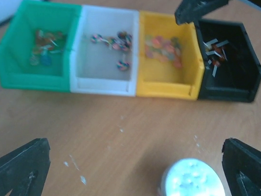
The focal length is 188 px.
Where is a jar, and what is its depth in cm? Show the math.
Pixel: (190, 180)
Edges: (161, 177), (219, 177)
Size in the image = 219 − 161 = 58 px
Actual size ≈ 7.9 cm
Distance = focal length × actual size ÷ size in the image = 188 × 7.9 ÷ 58 = 25.6 cm
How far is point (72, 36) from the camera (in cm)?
34.5
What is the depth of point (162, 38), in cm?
45.6
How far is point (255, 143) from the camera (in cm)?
36.1
